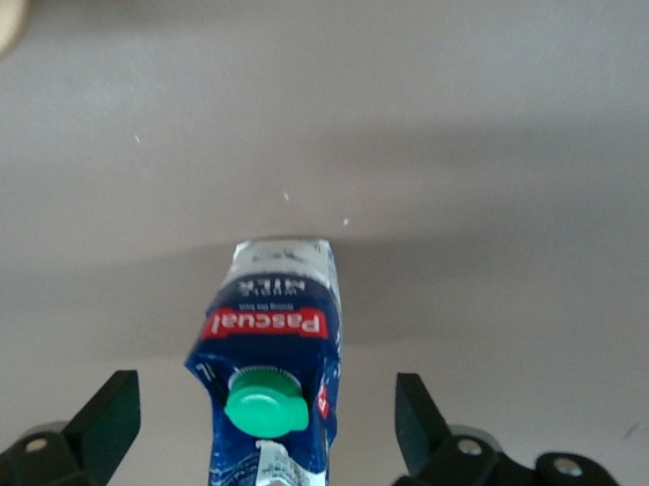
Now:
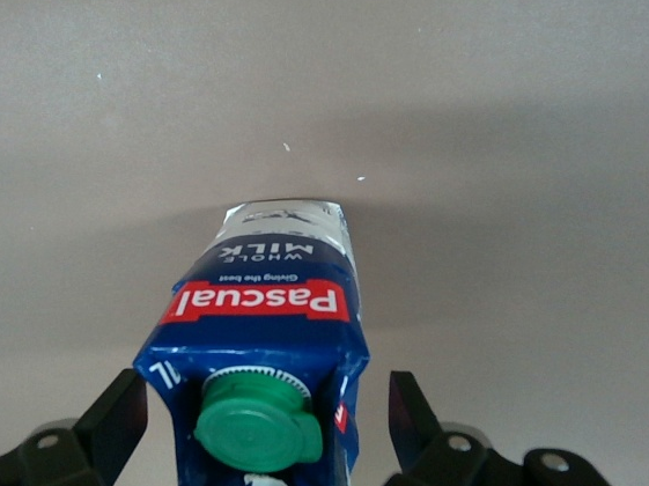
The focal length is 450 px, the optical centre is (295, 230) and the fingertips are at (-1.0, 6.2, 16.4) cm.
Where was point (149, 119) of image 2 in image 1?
[175, 171]
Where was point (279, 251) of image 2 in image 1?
[280, 287]
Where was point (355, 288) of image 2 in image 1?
[336, 313]
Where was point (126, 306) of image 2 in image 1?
[151, 322]
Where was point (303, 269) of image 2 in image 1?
[297, 300]
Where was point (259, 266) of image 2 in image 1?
[267, 299]
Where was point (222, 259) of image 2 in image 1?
[241, 293]
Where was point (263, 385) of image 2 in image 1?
[270, 379]
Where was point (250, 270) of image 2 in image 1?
[260, 301]
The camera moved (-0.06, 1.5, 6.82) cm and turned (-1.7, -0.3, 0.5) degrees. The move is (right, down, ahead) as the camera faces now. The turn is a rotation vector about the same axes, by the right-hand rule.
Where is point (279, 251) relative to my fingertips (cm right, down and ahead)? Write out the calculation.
Same point in image 1: (280, 287)
Lens distortion: small
With the camera's turn undone = (280, 287) rotated by (1.7, 0.3, -0.5) degrees = (283, 274)
Parallax in y = 274 - 251 = 23 px
Pixels from centre = 274 - 230 = 44 px
Depth = (focal length * move down - pixels from centre * move ahead) / parallax = (450 * 1.5 - 44 * 6.82) / 23 = (675 - 300.08) / 23 = 374.92 / 23 = 16.3 cm
Right of the camera = (x - centre x) * depth / focal length = (279 - 295) * 16.3 / 450 = -0.6 cm
Down from the camera = (y - centre y) * depth / focal length = (251 - 230) * 16.3 / 450 = 0.8 cm
From the fingertips = (right, down, depth) - fingertips = (-0.6, 0.8, 16.3) - (-1.0, 6.2, 16.4) = (0.4, -5.4, -0.1) cm
Would the fingertips close on that exact spot? no
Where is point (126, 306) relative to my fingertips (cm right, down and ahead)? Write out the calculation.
Same point in image 1: (151, 322)
Lens distortion: small
With the camera's turn undone = (151, 322) rotated by (1.7, 0.3, -0.5) degrees = (155, 309)
Parallax in x = 155 - 126 = 29 px
Pixels from centre = 155 - 295 = -140 px
Depth = (focal length * move right - pixels from centre * move ahead) / parallax = (450 * (-0.06) - (-140) * 6.82) / 29 = (-27 - (-954.8)) / 29 = 927.8 / 29 = 32.0 cm
Right of the camera = (x - centre x) * depth / focal length = (126 - 295) * 32.0 / 450 = -12.0 cm
Down from the camera = (y - centre y) * depth / focal length = (306 - 230) * 32.0 / 450 = 5.4 cm
From the fingertips = (right, down, depth) - fingertips = (-12.0, 5.4, 32.0) - (-1.0, 6.2, 16.4) = (-11.0, -0.8, 15.6) cm
Would the fingertips close on that exact spot? no
